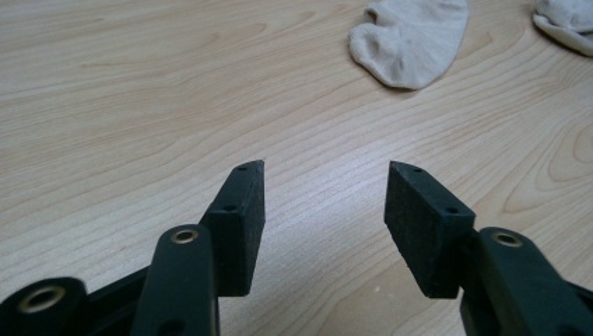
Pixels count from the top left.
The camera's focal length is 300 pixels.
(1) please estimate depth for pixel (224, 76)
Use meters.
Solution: 0.218 meters
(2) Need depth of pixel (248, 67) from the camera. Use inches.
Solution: 8.9 inches
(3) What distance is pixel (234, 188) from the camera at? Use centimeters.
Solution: 8.5 centimeters
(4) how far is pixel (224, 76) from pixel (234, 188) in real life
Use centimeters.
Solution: 15.5 centimeters
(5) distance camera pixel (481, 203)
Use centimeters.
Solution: 17.0 centimeters
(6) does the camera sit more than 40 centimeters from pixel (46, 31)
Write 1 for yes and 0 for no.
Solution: 0
